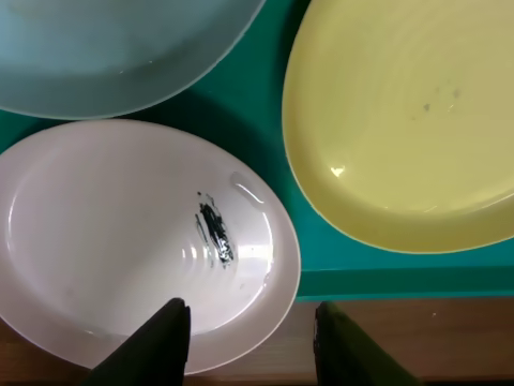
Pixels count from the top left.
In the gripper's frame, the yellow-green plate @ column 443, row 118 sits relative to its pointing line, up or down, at 1.2 inches up.
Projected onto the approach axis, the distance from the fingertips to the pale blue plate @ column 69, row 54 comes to 3.7 inches.
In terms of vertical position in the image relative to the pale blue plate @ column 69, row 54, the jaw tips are further down.
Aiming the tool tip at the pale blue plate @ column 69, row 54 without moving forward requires 3.2 inches left and 2.4 inches up.
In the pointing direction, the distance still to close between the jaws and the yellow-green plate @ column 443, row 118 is 4.1 inches.
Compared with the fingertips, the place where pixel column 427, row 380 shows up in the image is lower.
